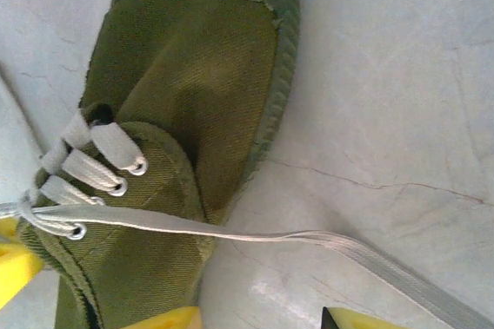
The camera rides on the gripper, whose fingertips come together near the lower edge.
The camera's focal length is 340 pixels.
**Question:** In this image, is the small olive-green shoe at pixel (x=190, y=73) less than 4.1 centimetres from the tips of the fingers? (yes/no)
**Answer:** No

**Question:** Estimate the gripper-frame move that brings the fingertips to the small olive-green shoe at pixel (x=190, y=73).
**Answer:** Left 2.6 centimetres, up 5.8 centimetres and forward 6.5 centimetres

